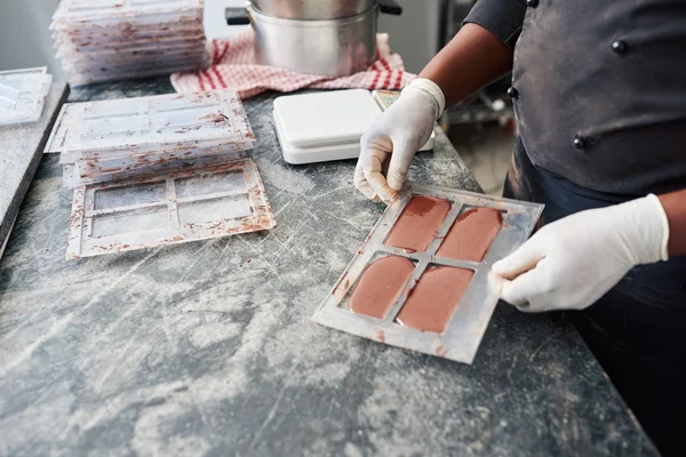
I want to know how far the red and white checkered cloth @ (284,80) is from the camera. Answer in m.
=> 1.573 m
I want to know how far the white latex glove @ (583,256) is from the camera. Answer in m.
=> 0.992 m
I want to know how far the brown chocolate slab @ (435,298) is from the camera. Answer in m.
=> 1.034 m
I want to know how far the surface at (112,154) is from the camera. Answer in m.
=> 1.259 m
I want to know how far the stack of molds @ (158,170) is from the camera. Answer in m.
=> 1.306 m
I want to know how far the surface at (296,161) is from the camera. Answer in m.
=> 1.337 m
